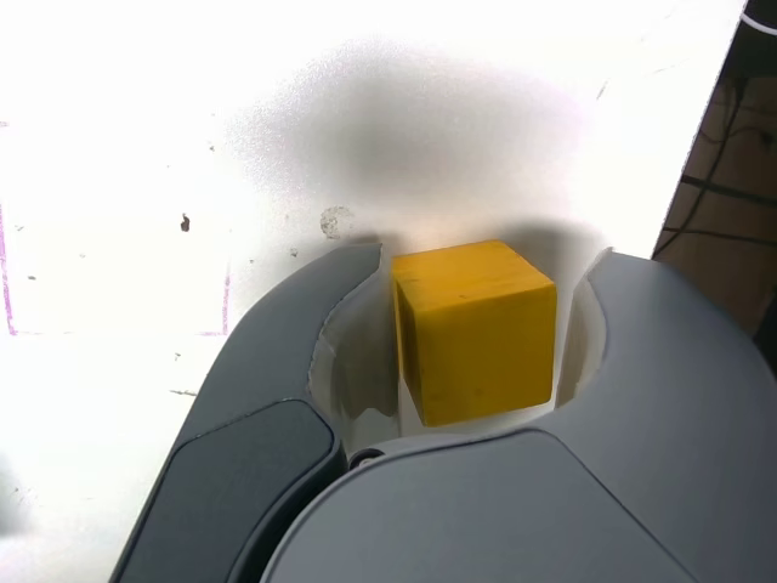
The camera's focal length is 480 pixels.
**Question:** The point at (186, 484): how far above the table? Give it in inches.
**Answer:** It's 3.6 inches up.

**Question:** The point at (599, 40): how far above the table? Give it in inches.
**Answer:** Its height is 0.0 inches.

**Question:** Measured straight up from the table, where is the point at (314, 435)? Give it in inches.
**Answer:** Its height is 3.5 inches.

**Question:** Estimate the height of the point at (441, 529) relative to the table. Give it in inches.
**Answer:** Its height is 4.4 inches.

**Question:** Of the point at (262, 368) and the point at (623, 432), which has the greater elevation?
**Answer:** It's the point at (623, 432).

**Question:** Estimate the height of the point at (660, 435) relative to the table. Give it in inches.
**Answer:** It's 4.2 inches up.

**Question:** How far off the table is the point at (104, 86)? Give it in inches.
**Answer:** Its height is 0.0 inches.

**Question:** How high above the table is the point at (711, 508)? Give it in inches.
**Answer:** Its height is 4.6 inches.

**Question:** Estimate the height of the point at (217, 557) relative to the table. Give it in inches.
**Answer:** Its height is 4.1 inches.

